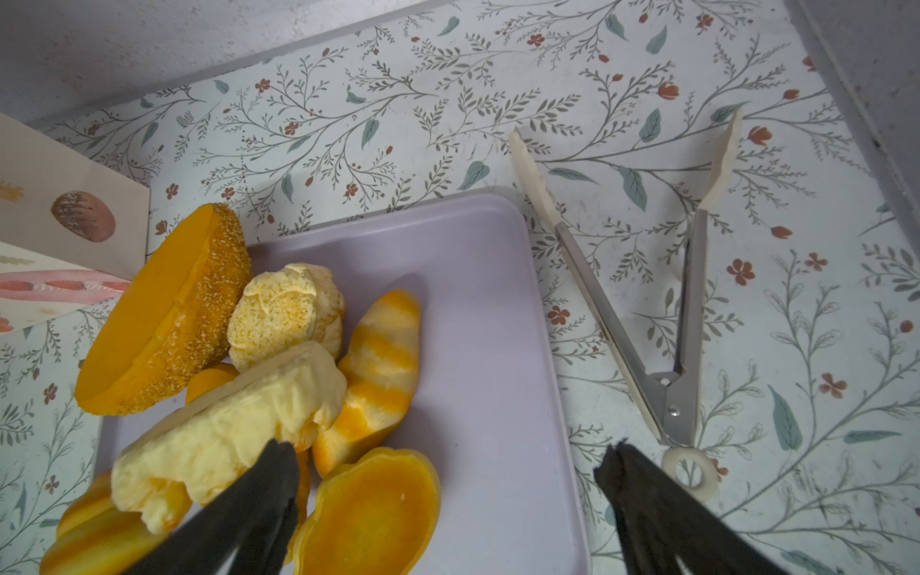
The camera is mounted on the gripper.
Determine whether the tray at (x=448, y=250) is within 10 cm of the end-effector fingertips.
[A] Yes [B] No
B
